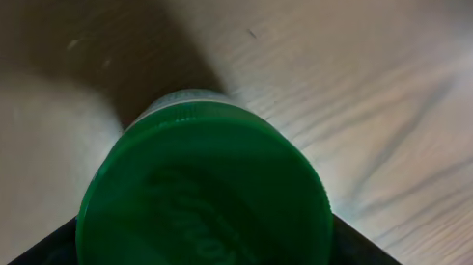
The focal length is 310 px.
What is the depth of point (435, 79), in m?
0.196
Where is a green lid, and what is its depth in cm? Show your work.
Pixel: (204, 221)
Opposite edges: (85, 197), (325, 197)
Size in pixels = 325 − 85 = 240 px
Actual size ≈ 5.6 cm
Distance from the camera = focal length × actual size / size in pixels = 310 × 5.6 / 240 = 7.2 cm
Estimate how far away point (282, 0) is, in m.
0.167
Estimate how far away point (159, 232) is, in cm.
7.2
